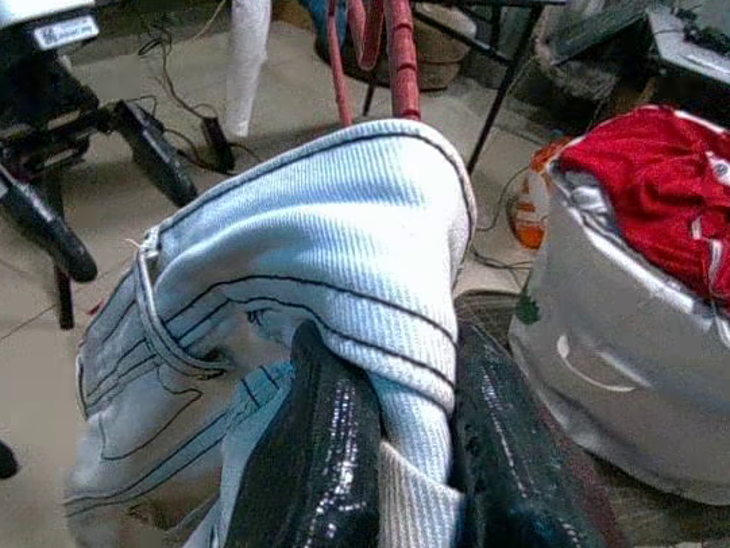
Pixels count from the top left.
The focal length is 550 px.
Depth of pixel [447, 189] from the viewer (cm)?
The depth is 8.7 cm.

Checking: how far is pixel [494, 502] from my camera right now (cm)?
Around 5.9 cm.

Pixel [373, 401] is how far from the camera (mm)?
Maybe 68 mm.

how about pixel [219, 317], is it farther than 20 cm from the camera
No.

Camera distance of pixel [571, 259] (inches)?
Around 25.0 in.

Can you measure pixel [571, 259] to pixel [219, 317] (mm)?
Close to 576 mm.

